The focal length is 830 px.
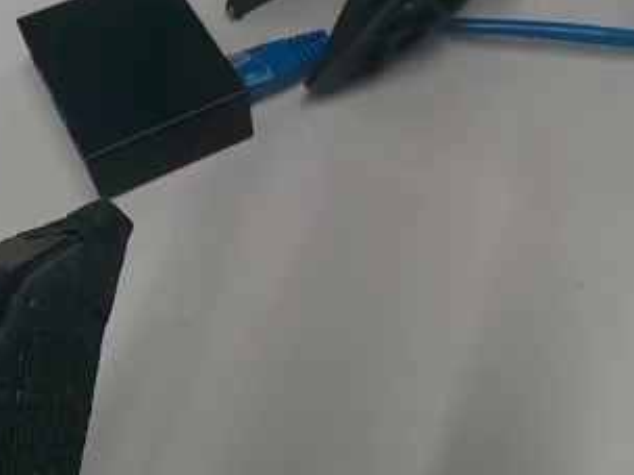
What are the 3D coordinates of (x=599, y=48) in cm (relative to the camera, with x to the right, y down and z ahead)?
(7.9, -5.3, 22.5)

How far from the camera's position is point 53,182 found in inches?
8.27

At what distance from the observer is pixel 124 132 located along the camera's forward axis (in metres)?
0.202

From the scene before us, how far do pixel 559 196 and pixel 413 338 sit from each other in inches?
2.11

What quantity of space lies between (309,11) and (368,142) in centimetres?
5.0

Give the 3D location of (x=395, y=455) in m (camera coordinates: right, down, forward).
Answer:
(0.016, 0.046, 0.177)

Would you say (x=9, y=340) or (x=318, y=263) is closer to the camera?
(x=9, y=340)

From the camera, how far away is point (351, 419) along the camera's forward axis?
0.598 feet

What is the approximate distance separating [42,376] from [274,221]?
12.7cm

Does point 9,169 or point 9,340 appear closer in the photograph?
point 9,340

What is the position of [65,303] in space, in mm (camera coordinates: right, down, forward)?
(-25, 6, 84)

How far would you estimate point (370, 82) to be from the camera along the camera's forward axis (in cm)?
22.2

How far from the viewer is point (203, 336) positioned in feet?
0.623

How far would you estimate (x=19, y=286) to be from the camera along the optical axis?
0.244ft

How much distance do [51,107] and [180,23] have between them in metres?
0.042

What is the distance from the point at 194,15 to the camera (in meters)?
0.223

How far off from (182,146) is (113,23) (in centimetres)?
4.3

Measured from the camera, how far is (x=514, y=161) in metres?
0.211

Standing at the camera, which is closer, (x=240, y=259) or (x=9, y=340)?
(x=9, y=340)

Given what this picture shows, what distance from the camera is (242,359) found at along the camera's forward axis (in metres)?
0.188

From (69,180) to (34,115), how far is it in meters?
0.024
